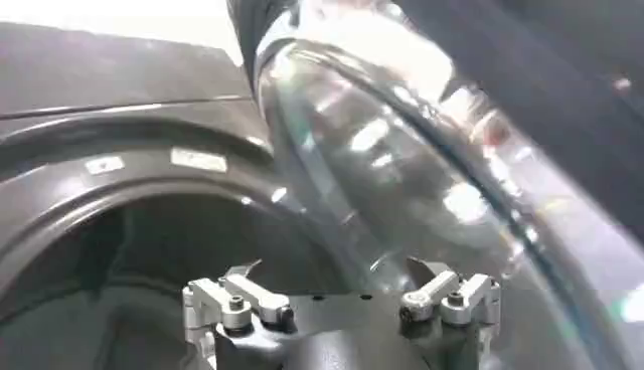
[request] Please report the distance between the lens and pixel (x=85, y=134).
[reply] approximately 31.4 centimeters
[request] I want the one farther from the camera, pixel (x=61, y=157) or pixel (x=217, y=207).
[reply] pixel (x=217, y=207)
[request] How much distance separates the camera from pixel (x=103, y=274)?
[reply] approximately 30.3 centimeters
[request] Estimate the distance from the camera to pixel (x=231, y=94).
[reply] approximately 56.2 centimeters
[request] More than 10 centimeters between the camera and pixel (x=166, y=301)? Return a boolean.
[reply] true
